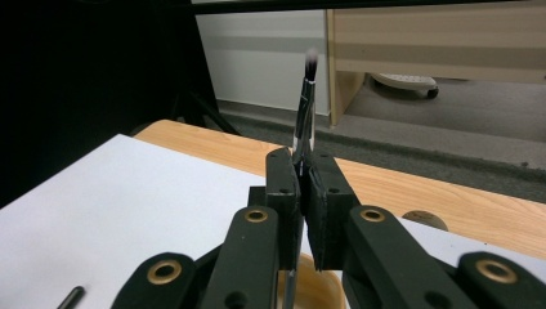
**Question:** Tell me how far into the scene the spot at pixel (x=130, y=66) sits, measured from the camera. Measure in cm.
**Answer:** Approximately 112.7 centimeters.

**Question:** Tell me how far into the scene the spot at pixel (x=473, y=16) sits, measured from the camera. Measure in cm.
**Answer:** Approximately 101.3 centimeters.

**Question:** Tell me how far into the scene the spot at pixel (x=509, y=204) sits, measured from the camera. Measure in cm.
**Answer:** Approximately 32.3 centimeters.

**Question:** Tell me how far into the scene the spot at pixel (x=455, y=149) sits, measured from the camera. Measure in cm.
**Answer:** Approximately 128.9 centimeters.

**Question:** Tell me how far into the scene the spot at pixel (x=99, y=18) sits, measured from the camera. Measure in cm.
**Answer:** Approximately 98.8 centimeters.

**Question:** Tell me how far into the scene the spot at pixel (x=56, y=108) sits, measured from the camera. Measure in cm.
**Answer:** Approximately 92.7 centimeters.

